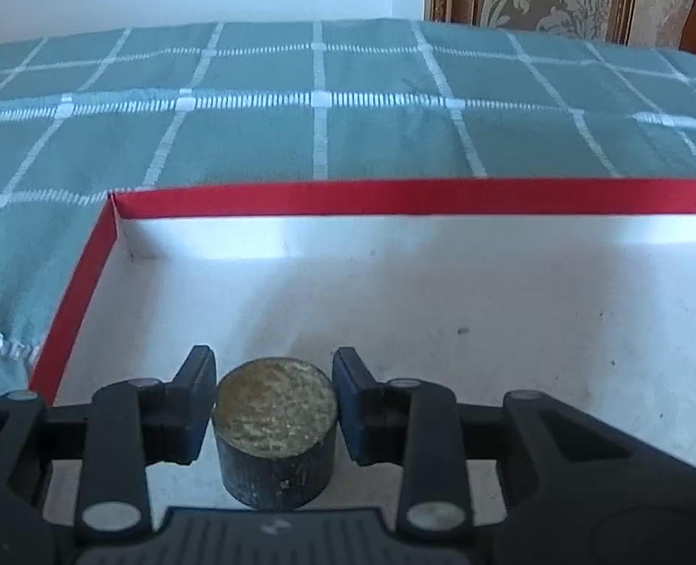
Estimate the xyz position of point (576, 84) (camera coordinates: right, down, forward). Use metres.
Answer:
(0.189, -0.154, 0.401)

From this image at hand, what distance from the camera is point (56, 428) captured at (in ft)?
0.291

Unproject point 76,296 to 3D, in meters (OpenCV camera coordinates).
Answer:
(-0.095, 0.006, 0.178)

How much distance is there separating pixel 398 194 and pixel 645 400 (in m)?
0.132

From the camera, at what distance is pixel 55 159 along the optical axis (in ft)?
0.955

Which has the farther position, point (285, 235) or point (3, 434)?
point (285, 235)

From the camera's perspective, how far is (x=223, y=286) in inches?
8.75

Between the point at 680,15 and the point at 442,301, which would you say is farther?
the point at 680,15

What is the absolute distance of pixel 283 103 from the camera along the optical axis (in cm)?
34.7

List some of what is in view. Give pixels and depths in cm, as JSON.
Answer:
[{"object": "red-rimmed tray", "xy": [424, 197], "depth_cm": 22.9}, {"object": "dark cylinder", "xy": [274, 440], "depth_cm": 13.7}]

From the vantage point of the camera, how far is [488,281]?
230 millimetres

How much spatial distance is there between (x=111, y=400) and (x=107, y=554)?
0.042 metres

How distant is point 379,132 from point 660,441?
233 mm

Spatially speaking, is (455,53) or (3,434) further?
(455,53)

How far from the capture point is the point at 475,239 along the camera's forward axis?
23.8cm

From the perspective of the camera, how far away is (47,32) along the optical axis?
0.605 meters

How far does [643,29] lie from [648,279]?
0.898m

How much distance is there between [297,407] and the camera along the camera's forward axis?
14.4 centimetres
